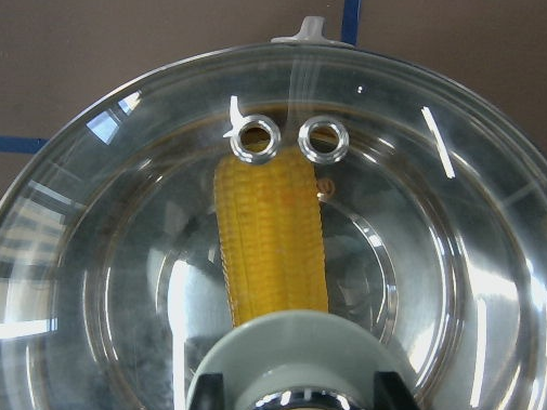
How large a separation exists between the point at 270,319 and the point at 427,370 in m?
0.153

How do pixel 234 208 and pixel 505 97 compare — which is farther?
pixel 505 97

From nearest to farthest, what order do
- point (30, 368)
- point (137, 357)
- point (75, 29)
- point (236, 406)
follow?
point (236, 406) → point (30, 368) → point (137, 357) → point (75, 29)

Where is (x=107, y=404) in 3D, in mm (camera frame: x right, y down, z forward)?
(-79, 95, 235)

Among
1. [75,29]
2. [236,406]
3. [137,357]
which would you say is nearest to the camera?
[236,406]

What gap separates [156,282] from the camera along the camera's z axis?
0.266m

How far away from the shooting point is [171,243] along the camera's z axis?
265mm

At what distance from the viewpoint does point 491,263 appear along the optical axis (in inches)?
8.94

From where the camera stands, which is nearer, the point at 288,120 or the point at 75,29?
the point at 288,120

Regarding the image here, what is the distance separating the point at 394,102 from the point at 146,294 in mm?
159

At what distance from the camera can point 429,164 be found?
0.222m

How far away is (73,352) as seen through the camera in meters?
0.221

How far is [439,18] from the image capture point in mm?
312

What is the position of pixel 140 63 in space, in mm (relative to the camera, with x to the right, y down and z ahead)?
(-82, -87, 307)

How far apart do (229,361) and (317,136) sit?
106mm

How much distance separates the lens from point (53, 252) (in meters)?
0.199

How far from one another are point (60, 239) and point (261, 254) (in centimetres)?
8.5

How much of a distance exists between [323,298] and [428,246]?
6.9cm

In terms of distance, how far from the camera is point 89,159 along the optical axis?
189 mm

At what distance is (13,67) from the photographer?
0.303 m

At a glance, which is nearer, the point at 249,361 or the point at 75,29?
the point at 249,361

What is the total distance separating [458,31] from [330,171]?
137 millimetres

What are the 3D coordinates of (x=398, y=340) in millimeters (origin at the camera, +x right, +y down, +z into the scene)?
(70, 77, 284)
